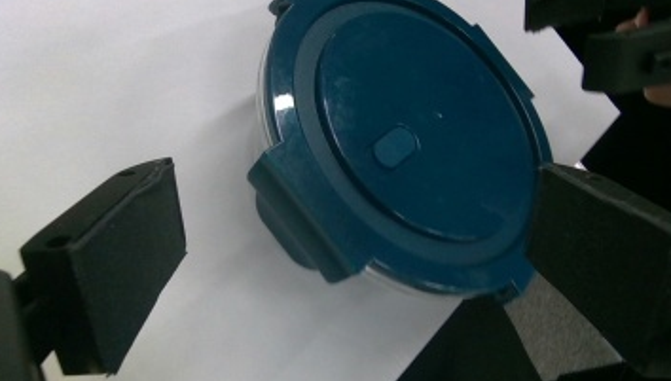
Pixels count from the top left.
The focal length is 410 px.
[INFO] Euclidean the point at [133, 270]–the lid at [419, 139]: 12.1 cm.
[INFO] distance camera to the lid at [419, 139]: 16.7 cm.
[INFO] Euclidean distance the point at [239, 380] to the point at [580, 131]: 34.6 cm.
